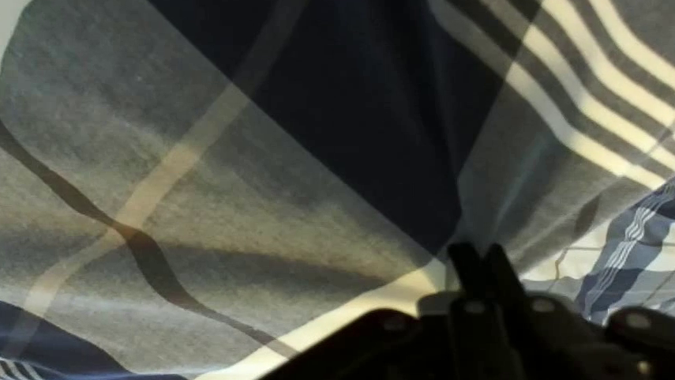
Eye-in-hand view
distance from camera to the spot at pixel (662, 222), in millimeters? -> The camera sees the spot at pixel (662, 222) at a depth of 980 mm.
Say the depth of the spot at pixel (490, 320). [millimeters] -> The camera sees the spot at pixel (490, 320) at a depth of 118 mm.
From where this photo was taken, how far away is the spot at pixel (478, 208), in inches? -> The z-distance from the camera to the spot at pixel (478, 208) is 6.3 in.
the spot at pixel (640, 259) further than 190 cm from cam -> no
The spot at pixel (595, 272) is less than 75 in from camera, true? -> yes
